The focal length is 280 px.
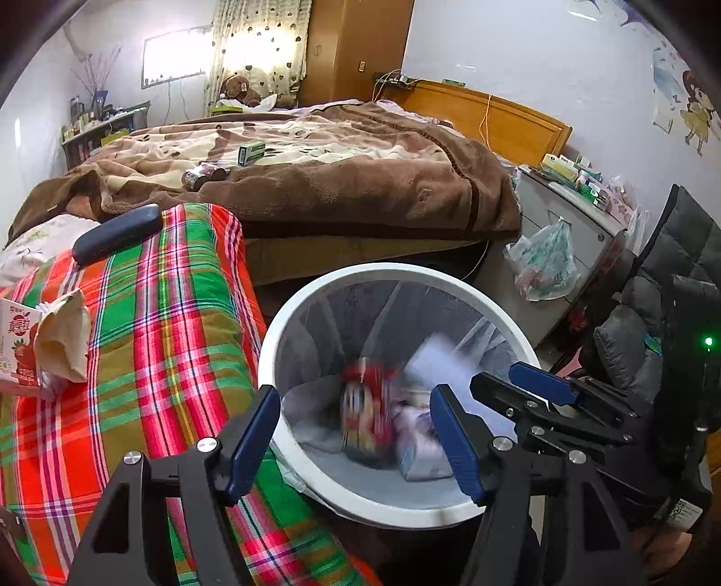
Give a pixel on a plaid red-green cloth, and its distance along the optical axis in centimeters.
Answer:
(149, 342), 17.7 centimeters

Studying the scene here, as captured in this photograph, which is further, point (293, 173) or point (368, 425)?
point (293, 173)

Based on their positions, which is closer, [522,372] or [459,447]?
[459,447]

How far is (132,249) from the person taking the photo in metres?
0.251

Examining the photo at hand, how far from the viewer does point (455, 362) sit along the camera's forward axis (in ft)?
0.980

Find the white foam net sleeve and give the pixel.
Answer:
(441, 361)

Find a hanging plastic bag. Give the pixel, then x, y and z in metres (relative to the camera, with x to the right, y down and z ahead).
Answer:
[543,260], at (0.579, -0.174, 0.710)

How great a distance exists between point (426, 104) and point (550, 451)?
188.4 centimetres

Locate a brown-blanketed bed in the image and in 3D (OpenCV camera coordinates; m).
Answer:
[342,180], at (-0.033, -0.304, 0.571)

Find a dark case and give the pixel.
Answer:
(116, 232)

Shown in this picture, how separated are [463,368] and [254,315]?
26.4 cm

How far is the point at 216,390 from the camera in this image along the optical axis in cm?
16.4

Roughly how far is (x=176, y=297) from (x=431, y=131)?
109.8 centimetres

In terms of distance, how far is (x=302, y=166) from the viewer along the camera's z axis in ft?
1.898

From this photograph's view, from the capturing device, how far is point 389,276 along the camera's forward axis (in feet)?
0.917

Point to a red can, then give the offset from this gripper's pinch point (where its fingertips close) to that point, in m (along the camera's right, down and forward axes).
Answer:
[367, 406], offset (0.011, 0.056, 0.138)

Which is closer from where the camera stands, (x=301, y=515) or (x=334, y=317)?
(x=301, y=515)

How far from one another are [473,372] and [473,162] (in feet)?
2.797

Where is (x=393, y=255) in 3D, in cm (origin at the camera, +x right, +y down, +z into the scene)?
(10.0, -16.9, 75.2)

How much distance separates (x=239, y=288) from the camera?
0.367m

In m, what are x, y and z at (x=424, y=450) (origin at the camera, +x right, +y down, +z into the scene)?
(0.061, 0.120, 0.225)

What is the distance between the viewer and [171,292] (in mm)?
213

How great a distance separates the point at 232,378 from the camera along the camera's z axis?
176mm
